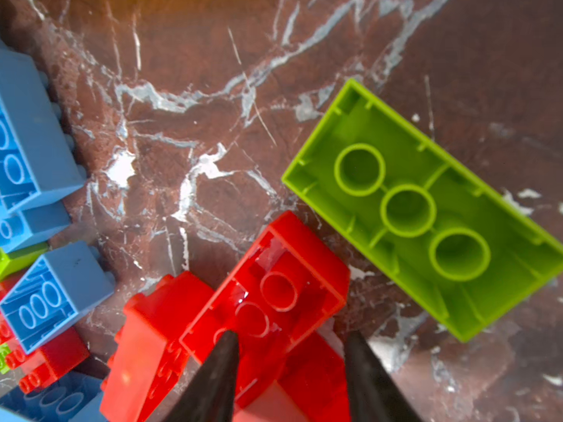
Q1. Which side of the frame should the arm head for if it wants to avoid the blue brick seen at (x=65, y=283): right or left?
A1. Right

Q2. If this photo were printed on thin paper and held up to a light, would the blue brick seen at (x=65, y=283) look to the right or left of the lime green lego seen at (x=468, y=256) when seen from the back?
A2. Right

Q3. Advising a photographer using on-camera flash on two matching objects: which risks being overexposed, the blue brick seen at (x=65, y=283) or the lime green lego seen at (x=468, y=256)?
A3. The lime green lego

